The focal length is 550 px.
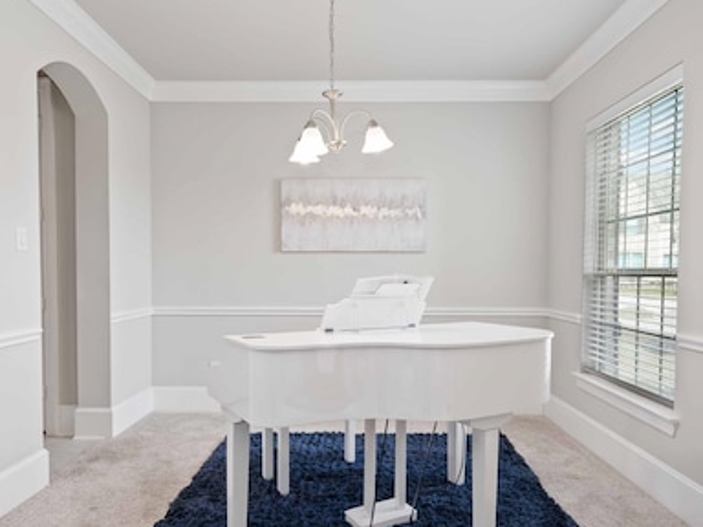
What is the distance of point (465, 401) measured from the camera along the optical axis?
79.0 inches

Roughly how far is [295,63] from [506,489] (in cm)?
306

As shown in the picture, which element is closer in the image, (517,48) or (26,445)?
(26,445)

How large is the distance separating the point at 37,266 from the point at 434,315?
9.33 feet

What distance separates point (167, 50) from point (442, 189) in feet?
7.34

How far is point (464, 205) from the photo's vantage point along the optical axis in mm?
4475

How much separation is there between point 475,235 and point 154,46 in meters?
2.70

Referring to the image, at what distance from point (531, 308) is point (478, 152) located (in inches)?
51.9

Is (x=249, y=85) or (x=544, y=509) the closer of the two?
(x=544, y=509)

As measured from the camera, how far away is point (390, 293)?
239 cm

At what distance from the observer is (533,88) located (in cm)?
442

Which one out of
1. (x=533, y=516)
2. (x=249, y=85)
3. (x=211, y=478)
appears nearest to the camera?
(x=533, y=516)

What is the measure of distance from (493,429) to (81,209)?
3.04 m

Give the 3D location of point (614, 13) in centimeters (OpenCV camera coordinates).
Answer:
(148, -140, 323)

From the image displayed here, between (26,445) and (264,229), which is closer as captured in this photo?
(26,445)

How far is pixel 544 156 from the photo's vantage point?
4.48 metres

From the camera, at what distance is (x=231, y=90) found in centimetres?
442

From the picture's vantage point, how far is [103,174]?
3735 millimetres

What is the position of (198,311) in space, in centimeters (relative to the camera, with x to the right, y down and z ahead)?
(-124, 40, 446)

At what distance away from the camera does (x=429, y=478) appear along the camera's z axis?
2.96 m

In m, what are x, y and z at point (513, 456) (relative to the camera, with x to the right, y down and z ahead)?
(0.98, 1.18, 3.31)

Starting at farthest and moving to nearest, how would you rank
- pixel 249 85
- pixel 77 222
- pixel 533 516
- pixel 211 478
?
pixel 249 85, pixel 77 222, pixel 211 478, pixel 533 516

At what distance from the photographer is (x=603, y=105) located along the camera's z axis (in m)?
3.55
